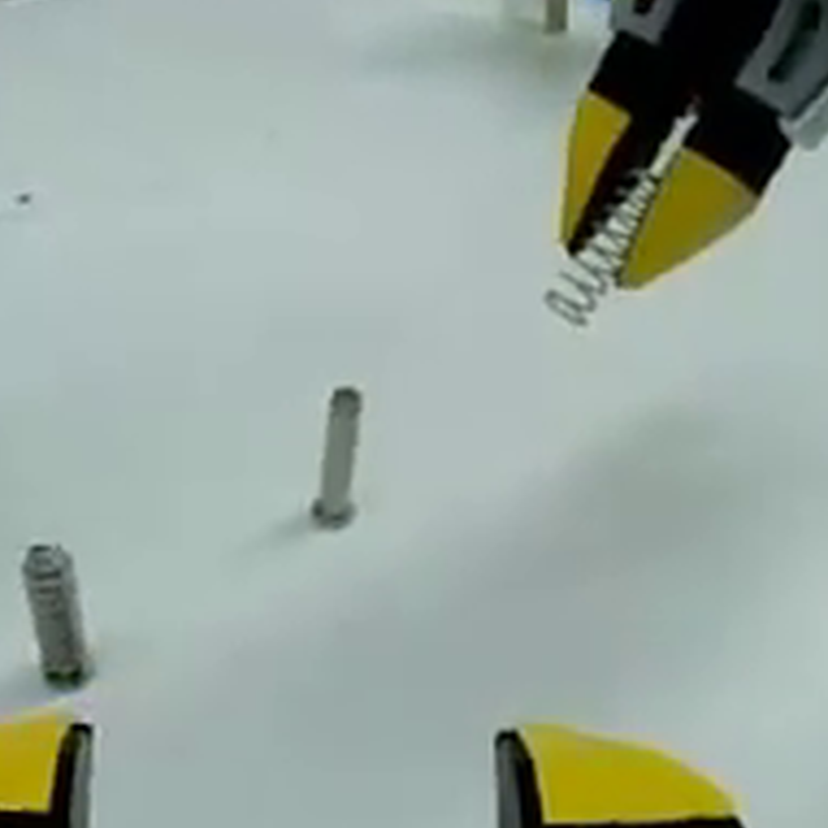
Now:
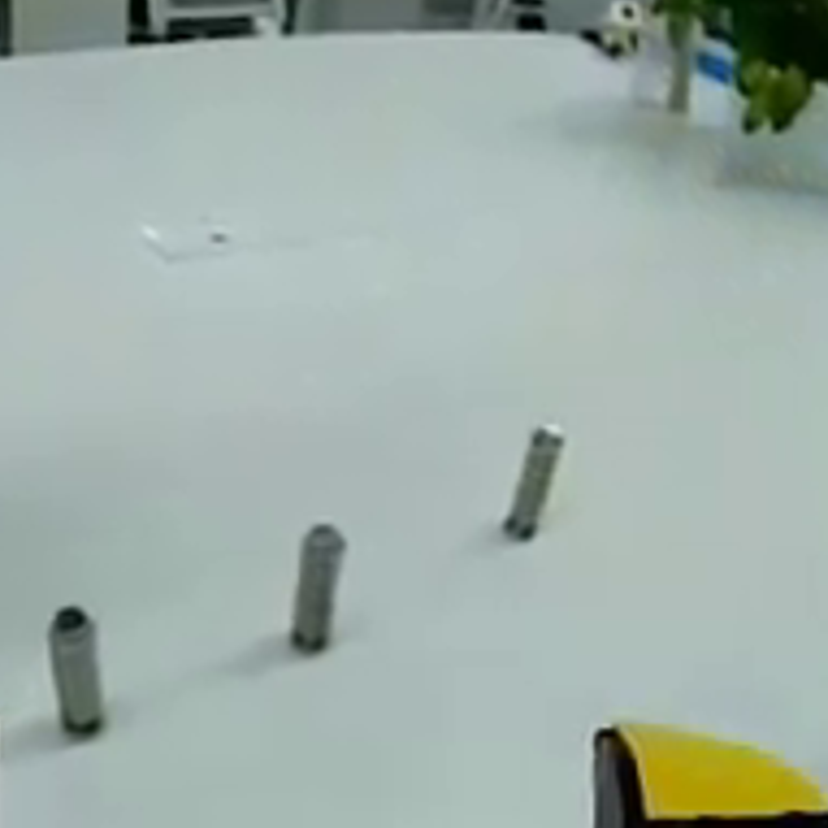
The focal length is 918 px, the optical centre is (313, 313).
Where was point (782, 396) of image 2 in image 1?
[658, 334]
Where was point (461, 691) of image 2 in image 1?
[242, 726]
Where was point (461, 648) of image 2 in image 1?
[246, 671]
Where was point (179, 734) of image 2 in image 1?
out of view
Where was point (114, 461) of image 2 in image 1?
out of view
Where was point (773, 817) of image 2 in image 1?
on the gripper
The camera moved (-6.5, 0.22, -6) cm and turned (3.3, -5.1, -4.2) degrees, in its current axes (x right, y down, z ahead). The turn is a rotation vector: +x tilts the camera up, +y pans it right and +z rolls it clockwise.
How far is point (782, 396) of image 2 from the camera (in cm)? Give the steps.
In image 1: (658, 334)
Lens distortion: too large to triangulate
Depth by eye ≈ 52.6 cm
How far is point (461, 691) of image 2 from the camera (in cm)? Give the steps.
In image 1: (242, 726)
Lens distortion: too large to triangulate
Depth by eye ≈ 32.4 cm
